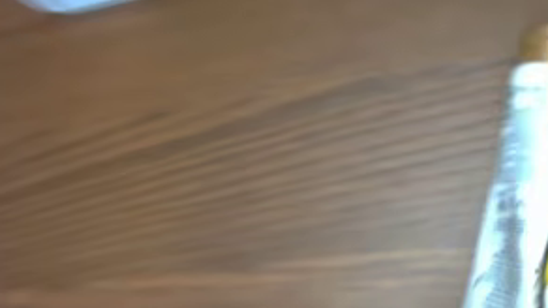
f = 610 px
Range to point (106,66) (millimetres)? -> 494
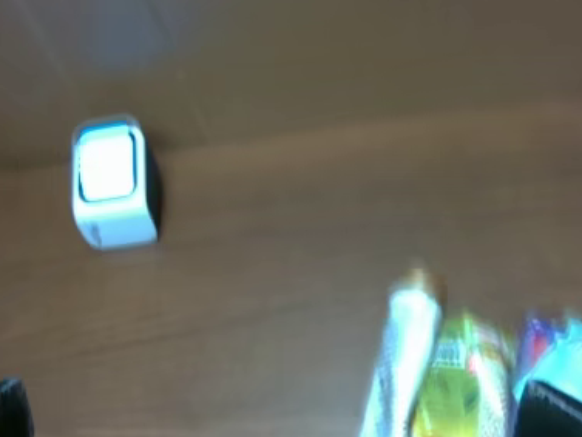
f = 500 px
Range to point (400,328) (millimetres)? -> 446
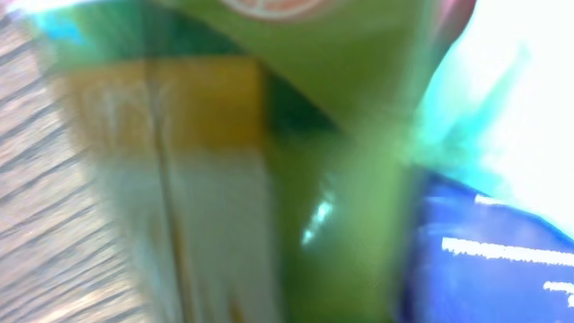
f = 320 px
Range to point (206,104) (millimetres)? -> 119
